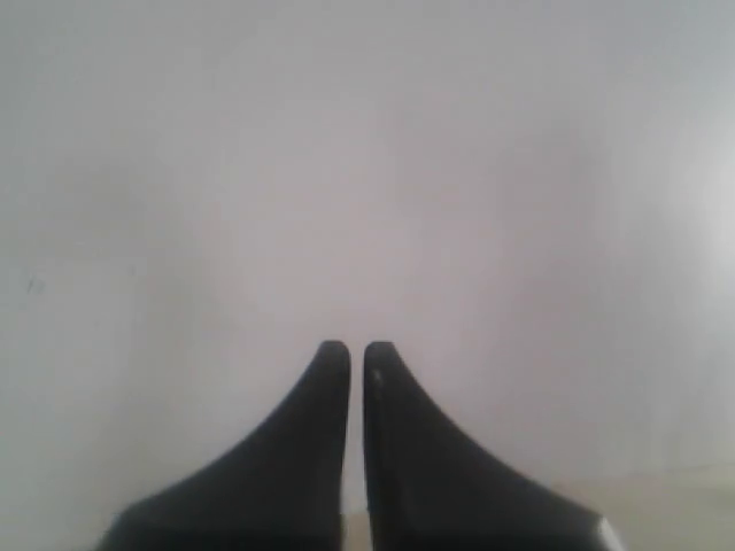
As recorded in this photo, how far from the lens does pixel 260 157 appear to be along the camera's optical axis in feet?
1.681

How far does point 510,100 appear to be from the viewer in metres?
0.562

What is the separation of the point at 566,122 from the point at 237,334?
388 millimetres

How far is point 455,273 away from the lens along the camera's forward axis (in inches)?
22.02

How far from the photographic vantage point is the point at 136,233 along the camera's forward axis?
0.493m

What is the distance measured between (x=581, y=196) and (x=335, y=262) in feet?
0.873

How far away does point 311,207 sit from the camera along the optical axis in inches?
20.65

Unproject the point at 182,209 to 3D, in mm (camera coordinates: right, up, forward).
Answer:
(-162, 36, 500)

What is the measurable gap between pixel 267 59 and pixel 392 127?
12.9 centimetres

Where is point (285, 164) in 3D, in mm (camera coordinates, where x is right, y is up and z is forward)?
(-73, 78, 518)

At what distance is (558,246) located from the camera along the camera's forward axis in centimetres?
58.4

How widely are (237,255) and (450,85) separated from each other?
26.0 cm

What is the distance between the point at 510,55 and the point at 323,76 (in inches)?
7.39

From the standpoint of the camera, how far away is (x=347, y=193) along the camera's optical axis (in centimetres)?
53.1

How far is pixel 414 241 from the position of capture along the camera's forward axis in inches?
21.56

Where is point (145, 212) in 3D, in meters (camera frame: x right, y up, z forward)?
(-0.191, 0.032, 0.494)

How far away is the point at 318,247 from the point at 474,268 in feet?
0.520

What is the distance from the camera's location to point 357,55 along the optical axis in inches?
20.68
